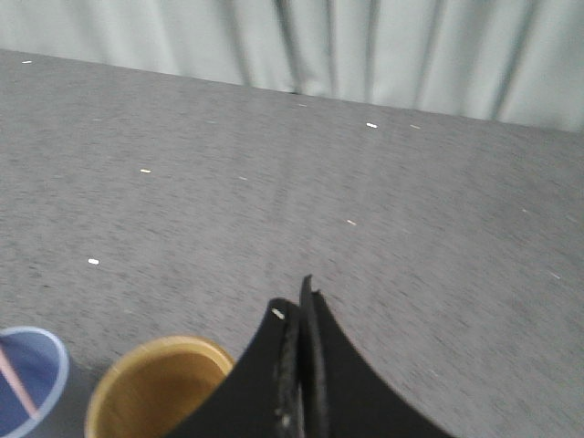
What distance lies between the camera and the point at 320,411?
68 millimetres

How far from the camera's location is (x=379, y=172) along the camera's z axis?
0.557 meters

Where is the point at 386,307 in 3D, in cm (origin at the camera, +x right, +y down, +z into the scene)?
(9.2, 9.3, 42.4)

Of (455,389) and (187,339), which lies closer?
(187,339)

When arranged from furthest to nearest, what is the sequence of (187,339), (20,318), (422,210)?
(422,210) > (20,318) > (187,339)

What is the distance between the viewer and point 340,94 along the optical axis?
2.178ft

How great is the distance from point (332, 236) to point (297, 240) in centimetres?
3.9

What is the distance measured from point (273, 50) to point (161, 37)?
0.183 meters

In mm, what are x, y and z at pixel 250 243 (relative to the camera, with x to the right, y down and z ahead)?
(-42, 37, 483)

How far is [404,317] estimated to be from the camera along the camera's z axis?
1.368ft

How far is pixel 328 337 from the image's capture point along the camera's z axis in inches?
3.55

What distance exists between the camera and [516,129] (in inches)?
23.88

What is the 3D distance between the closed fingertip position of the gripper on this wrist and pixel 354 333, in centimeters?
30.7

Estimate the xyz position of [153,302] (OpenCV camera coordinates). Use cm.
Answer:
(-13.1, 9.1, 43.6)

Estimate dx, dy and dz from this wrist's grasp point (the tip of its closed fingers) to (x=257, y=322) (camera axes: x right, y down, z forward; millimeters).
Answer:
(-32, 74, 300)

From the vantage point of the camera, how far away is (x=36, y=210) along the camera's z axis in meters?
0.529

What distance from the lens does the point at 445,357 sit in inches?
15.32

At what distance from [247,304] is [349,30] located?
1.250 feet

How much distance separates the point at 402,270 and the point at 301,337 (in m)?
0.376

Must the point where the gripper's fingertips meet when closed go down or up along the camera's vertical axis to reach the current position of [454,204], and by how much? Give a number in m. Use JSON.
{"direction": "up", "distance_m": 0.036}

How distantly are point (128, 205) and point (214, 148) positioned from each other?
0.450ft

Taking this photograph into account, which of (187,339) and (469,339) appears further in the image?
(469,339)

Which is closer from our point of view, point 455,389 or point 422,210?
point 455,389

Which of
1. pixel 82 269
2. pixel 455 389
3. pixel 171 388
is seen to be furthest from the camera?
pixel 82 269

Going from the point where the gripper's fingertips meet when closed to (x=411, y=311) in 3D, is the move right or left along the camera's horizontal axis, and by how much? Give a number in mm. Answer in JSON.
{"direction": "right", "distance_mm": 111}

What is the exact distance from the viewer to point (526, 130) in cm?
60.4

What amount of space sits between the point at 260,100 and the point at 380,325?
395 millimetres
